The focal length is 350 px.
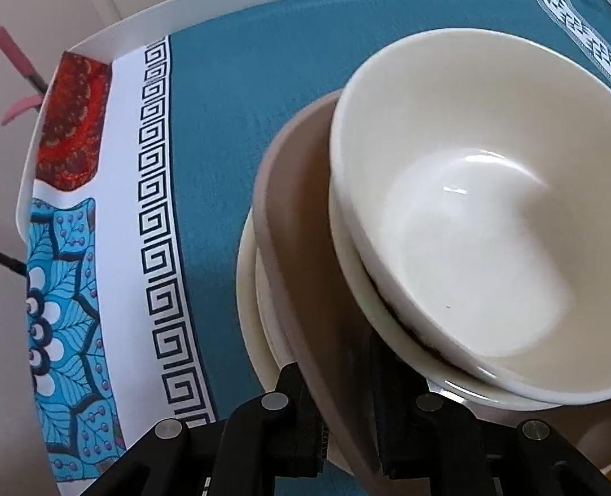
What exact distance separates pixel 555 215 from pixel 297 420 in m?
0.14

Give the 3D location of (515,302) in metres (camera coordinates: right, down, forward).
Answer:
(0.084, 0.022, 0.118)

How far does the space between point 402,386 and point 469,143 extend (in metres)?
0.11

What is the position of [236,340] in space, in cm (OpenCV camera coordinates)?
(-4.1, 5.3, 19.2)

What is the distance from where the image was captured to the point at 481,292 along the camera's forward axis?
122 mm

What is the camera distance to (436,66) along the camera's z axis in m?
0.11

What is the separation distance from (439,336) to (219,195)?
194 millimetres

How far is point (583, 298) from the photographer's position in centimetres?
10.9

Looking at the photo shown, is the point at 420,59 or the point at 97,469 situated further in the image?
the point at 97,469

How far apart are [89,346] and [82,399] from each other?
3.8cm

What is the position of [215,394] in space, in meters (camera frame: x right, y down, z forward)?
(-0.054, 0.083, 0.181)

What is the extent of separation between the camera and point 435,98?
0.391 ft

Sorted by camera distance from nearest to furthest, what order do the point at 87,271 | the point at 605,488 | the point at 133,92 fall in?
the point at 605,488 → the point at 87,271 → the point at 133,92

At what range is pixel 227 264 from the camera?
0.693 feet

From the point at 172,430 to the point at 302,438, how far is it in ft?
0.10

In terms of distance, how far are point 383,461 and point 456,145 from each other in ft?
0.41

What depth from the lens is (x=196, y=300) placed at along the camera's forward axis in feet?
0.67

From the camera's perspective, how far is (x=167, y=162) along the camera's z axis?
0.811ft

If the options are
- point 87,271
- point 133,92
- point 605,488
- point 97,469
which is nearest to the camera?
point 605,488

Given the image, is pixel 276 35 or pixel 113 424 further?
pixel 276 35

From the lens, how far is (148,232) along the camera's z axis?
0.738 ft

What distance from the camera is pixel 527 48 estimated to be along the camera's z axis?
0.10m

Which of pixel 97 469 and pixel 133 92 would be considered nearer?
pixel 97 469
